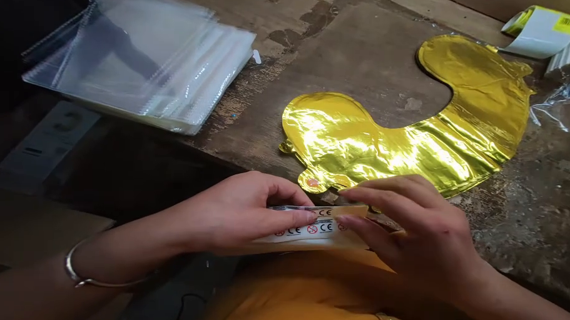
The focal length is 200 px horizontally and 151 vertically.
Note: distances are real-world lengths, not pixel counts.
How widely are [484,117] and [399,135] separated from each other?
15.5cm

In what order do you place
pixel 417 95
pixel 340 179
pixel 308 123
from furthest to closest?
1. pixel 417 95
2. pixel 308 123
3. pixel 340 179

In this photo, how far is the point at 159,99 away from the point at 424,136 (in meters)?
0.341

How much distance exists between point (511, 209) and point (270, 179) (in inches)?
13.61

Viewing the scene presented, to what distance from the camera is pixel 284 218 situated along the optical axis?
0.155 meters

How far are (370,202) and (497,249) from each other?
0.254 m

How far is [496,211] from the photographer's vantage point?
0.239 meters

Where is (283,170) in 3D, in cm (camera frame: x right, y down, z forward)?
(-0.2, 1.9, 25.6)

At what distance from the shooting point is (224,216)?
0.130 m

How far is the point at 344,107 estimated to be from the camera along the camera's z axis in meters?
0.292

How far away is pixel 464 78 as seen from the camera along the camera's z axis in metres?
0.317

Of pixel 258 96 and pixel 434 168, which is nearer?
pixel 434 168

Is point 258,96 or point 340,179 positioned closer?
point 340,179

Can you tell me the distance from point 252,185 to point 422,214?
0.124 metres

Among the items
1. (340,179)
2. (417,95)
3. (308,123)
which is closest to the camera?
(340,179)

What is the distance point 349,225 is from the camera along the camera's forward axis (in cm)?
15.2

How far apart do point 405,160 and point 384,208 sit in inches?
6.51

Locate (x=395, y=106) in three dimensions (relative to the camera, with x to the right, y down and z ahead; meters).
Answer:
(0.171, -0.108, 0.303)

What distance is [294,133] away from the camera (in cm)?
26.8

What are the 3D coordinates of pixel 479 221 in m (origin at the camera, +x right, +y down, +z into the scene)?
(0.263, 0.109, 0.233)

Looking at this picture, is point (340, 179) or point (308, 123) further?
point (308, 123)

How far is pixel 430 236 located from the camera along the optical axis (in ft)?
0.369

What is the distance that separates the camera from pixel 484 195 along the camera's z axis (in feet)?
0.814
